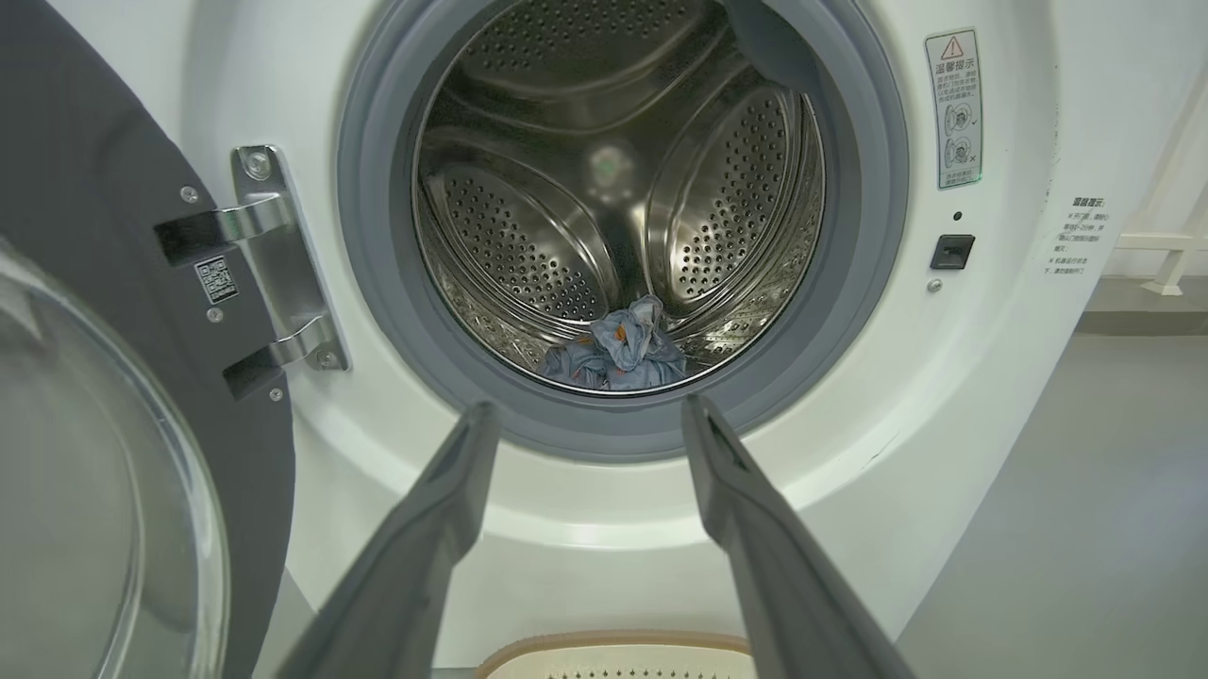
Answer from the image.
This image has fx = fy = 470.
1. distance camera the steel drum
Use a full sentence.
The steel drum has a depth from the camera of 60.0 cm.
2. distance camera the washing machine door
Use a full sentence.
The washing machine door has a depth from the camera of 15.8 cm.
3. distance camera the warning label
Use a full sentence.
The warning label has a depth from the camera of 24.2 cm.
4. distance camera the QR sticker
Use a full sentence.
The QR sticker has a depth from the camera of 21.6 cm.
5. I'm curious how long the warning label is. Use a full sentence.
Taking its longest dimension, the warning label measures about 8.3 cm.
